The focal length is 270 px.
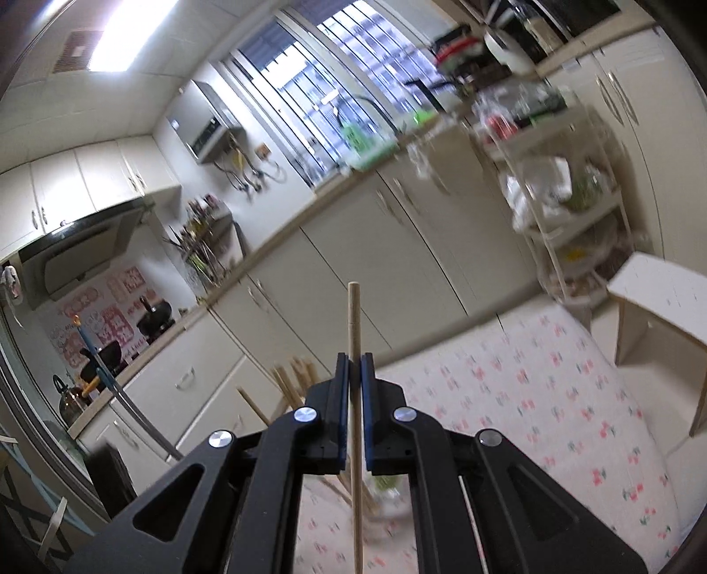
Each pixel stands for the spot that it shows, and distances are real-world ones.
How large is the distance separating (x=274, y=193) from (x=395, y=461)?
1.70 m

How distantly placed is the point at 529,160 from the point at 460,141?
0.21 m

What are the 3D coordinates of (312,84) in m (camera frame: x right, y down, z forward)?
(-0.265, -1.300, 1.283)

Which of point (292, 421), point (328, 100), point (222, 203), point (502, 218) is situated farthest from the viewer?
point (222, 203)

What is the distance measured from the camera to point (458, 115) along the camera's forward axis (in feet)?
2.26

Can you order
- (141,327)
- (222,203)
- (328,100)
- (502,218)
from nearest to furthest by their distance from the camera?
1. (502,218)
2. (141,327)
3. (328,100)
4. (222,203)

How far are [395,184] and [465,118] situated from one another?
341 millimetres

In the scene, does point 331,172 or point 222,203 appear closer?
point 331,172

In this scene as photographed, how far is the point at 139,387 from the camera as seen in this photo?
831 millimetres

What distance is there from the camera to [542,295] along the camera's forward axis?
0.90 meters

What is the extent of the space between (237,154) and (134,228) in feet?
2.78

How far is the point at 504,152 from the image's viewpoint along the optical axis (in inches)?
21.05

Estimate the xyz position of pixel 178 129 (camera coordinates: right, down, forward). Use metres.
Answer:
(-1.174, -1.108, 1.261)

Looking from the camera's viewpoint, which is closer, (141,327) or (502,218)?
(502,218)

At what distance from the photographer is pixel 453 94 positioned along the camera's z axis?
1.08 meters

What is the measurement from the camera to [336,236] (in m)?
1.02

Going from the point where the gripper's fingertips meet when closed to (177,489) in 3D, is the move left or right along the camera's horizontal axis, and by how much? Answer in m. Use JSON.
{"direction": "left", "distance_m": 0.048}

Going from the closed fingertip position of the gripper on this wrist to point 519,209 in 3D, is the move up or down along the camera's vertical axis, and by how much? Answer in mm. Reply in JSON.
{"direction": "up", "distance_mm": 277}

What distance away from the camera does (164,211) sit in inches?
65.98

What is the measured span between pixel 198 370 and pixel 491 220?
4.636 ft

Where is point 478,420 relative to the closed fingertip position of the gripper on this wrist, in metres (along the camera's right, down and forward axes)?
(0.136, 0.102, 0.129)

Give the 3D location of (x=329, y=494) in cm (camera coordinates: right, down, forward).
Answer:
(-3.4, 25.9, 28.5)

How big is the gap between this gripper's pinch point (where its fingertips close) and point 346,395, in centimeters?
3.8

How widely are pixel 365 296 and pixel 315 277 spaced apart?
0.729ft

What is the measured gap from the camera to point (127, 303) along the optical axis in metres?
1.34

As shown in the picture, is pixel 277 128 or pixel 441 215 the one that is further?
pixel 277 128

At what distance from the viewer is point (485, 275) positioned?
941mm
